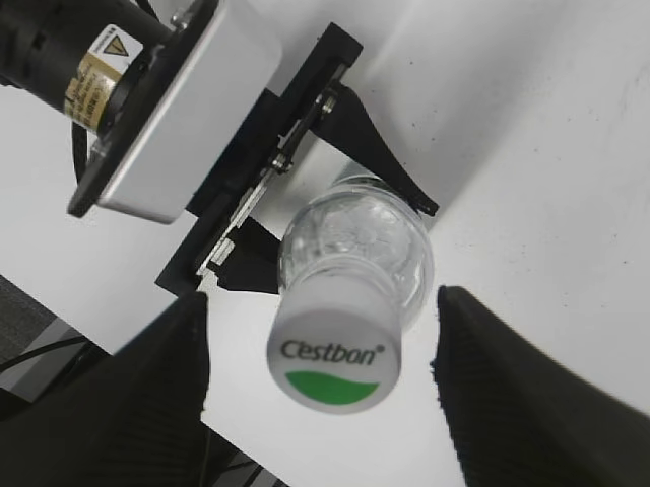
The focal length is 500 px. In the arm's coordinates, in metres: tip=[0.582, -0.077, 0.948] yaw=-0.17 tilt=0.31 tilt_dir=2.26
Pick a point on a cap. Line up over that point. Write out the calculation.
Cap: pixel (332, 355)
Where the gripper would land: (322, 329)
Offset right in the picture ≈ 0.004 m
Offset up in the picture ≈ -0.002 m
Picture right, in the arm's axes = (cos(yaw), sin(yaw)) = (cos(-0.17), sin(-0.17)) = (0.986, -0.169)
Picture up, in the arm's axes = (-sin(yaw), cos(yaw)) = (0.169, 0.986)
Move = offset right × picture right + offset up × picture up = 0.004 × (0.986, -0.169) + (-0.002) × (0.169, 0.986) = (0.004, -0.003) m
Goal = tip + move = (0.582, -0.077) + (0.004, -0.003) = (0.586, -0.080) m
Distance to move = √(0.004² + (-0.003)²) = 0.005 m
Lined up already (within 0.02 m)? 0.005 < 0.02, so yes
